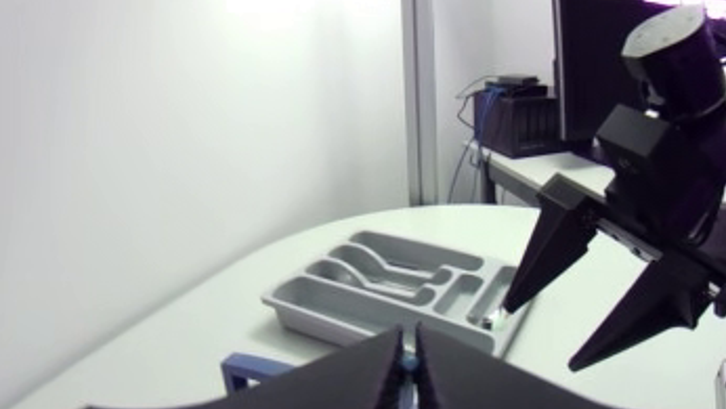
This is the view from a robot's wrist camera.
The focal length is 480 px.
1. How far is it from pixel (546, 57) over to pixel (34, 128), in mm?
roughly 2112 mm
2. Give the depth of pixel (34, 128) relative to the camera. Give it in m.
0.588 m, roughly.
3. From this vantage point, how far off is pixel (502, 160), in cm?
Looks like 148.7 cm.
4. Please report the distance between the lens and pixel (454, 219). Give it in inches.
I'd estimate 42.0 in.
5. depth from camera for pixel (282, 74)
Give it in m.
Depth: 1.033 m.
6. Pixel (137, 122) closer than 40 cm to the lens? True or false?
false
